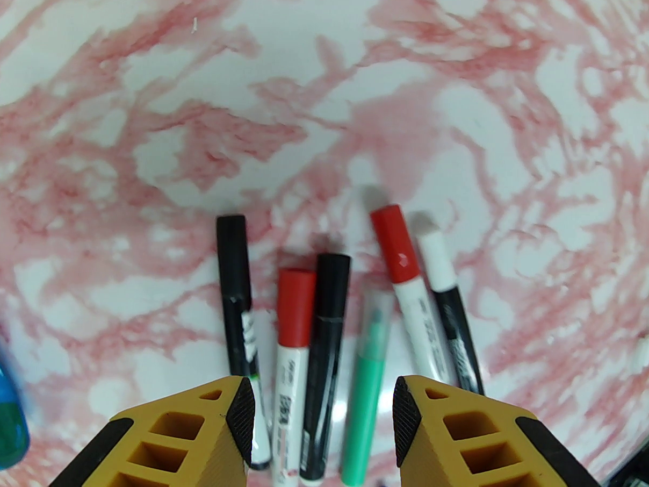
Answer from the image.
If you sort the white-capped black pen @ <450, 307> and the all-black pen @ <324, 367> by negative x ascending, which is at index 0, the all-black pen @ <324, 367> or the white-capped black pen @ <450, 307>?
Answer: The white-capped black pen
Would turning the camera left swing it toward or away from the white-capped black pen @ <450, 307>?
Answer: Away from
